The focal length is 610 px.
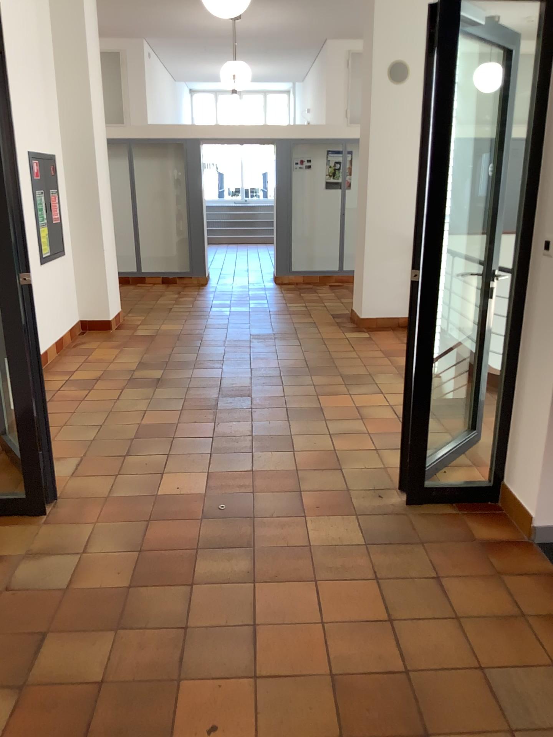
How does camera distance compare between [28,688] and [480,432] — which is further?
[480,432]

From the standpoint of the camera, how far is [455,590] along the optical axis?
244 centimetres

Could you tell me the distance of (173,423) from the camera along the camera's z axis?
13.5ft

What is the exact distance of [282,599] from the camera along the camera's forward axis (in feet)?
7.86

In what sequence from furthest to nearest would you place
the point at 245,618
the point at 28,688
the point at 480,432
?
1. the point at 480,432
2. the point at 245,618
3. the point at 28,688

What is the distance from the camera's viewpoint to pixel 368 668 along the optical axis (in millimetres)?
2061

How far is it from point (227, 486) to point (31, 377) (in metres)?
1.16

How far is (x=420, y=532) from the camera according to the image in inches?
112

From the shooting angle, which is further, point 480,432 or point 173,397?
point 173,397

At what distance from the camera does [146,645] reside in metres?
2.16

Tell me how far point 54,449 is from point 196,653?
201 centimetres

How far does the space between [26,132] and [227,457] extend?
9.14ft

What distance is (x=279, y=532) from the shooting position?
2857 mm

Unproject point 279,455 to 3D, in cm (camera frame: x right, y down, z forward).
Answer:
(2, 57, 367)

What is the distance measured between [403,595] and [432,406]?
6.08ft

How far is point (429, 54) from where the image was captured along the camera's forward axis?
2.62m

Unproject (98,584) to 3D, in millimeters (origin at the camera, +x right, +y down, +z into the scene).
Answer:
(-721, 910, 2482)

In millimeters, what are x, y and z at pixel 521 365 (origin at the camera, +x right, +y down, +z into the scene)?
(1121, 24, 2785)

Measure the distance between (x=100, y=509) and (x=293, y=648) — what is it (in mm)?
1325

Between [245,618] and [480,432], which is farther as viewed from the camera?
[480,432]

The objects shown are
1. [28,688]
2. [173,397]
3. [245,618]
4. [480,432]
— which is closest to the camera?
[28,688]

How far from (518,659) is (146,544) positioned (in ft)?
5.17

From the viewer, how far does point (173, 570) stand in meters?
2.58
